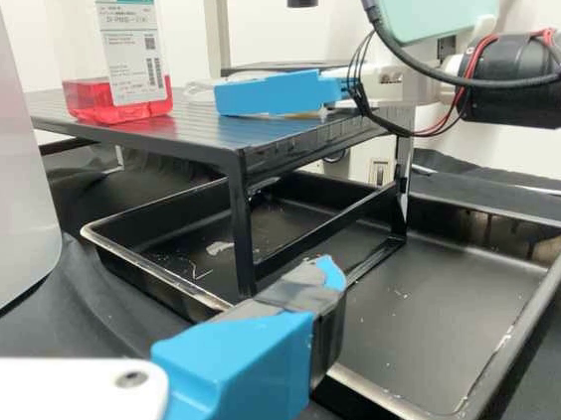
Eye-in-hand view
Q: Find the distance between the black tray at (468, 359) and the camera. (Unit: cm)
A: The camera is separated from the black tray at (468, 359) by 30.8 cm.
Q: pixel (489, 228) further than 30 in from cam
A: No
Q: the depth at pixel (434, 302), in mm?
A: From the lens, pixel (434, 302) is about 371 mm away.
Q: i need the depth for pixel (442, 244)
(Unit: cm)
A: From the viewpoint of this photo, pixel (442, 244) is 46.5 cm away.
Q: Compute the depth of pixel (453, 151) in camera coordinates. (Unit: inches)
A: Along the camera's viewing axis, pixel (453, 151) is 29.7 in out.
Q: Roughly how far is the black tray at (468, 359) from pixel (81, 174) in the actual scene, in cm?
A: The segment joining the black tray at (468, 359) and pixel (81, 174) has a length of 61.8 cm.
